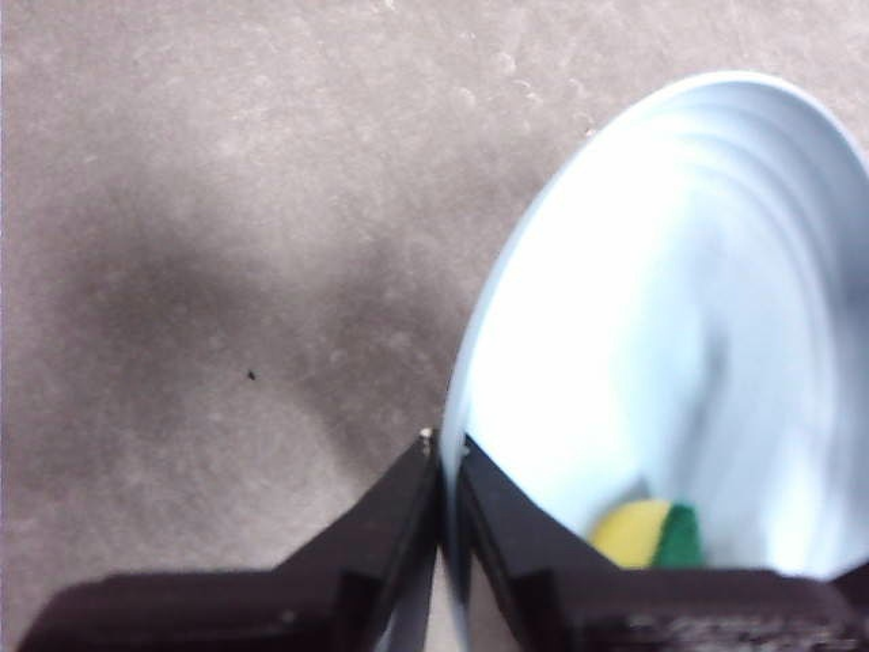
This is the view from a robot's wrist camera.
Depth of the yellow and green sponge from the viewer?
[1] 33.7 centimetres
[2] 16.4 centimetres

[2]

